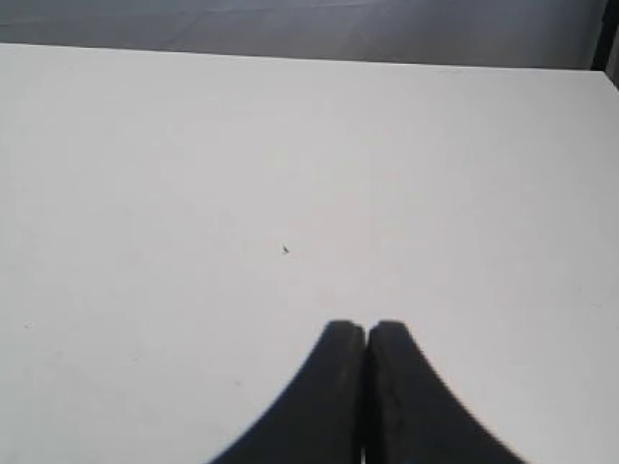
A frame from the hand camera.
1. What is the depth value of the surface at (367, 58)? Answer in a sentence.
It's about 36.3 inches away.
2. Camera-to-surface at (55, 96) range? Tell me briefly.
Roughly 21.7 inches.
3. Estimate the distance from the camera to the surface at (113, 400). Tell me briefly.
Roughly 13.0 inches.
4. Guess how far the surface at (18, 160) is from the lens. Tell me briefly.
Roughly 19.0 inches.
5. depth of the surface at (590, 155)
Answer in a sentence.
The depth is 20.8 inches.
